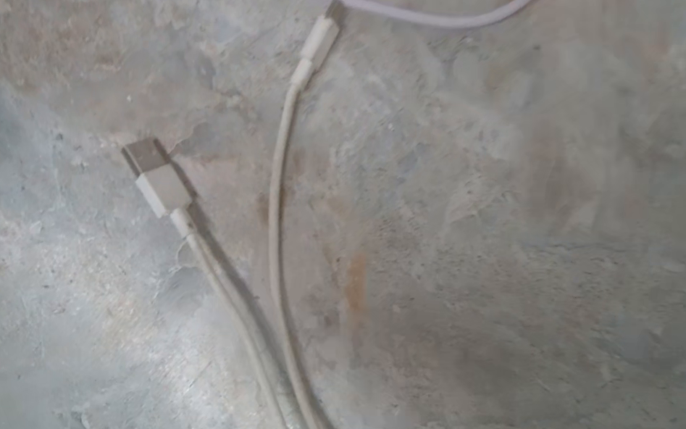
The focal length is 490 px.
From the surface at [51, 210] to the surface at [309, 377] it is 0.12 meters.
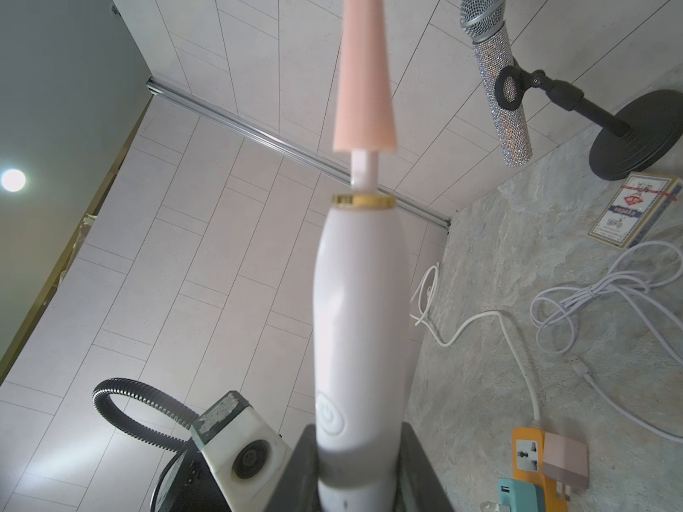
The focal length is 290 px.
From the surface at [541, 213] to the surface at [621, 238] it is 0.18 meters.
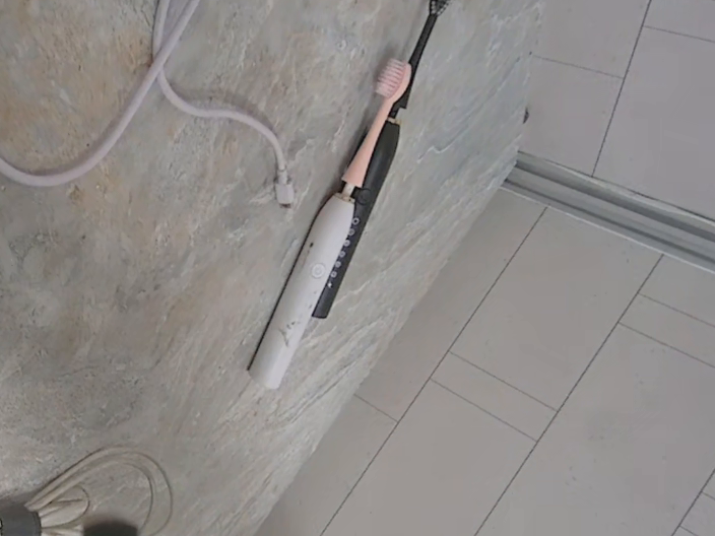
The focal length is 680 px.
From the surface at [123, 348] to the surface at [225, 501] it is 0.28 meters.
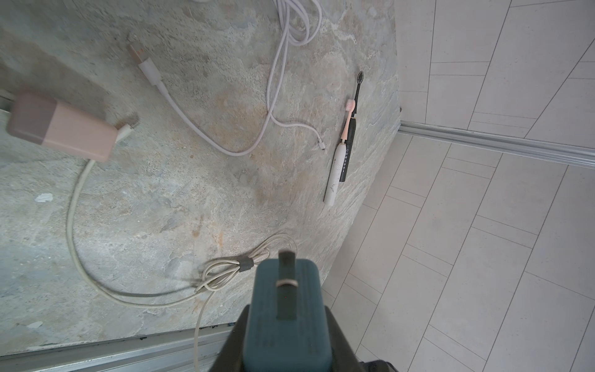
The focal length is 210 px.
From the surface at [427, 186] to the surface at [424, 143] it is 0.15 meters.
